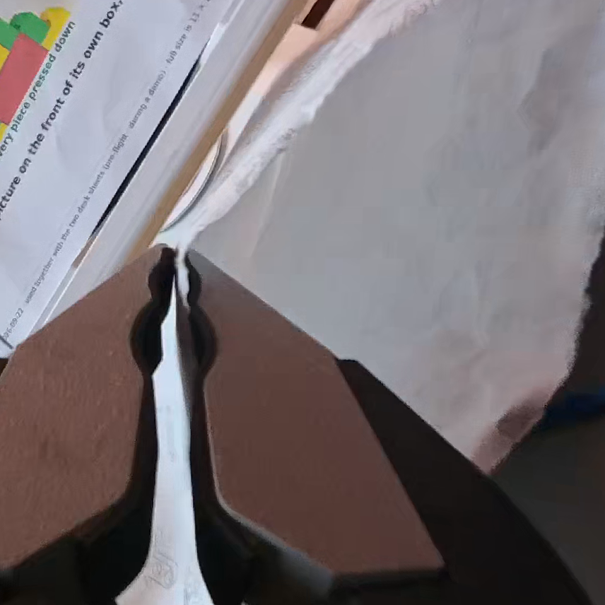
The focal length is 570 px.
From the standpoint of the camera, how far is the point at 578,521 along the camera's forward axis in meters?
0.149

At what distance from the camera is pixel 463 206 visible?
0.500 ft

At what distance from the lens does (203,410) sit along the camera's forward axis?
3.33 inches

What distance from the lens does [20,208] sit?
0.225 meters

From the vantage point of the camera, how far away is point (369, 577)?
0.067 m

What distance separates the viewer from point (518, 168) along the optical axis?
0.155 m
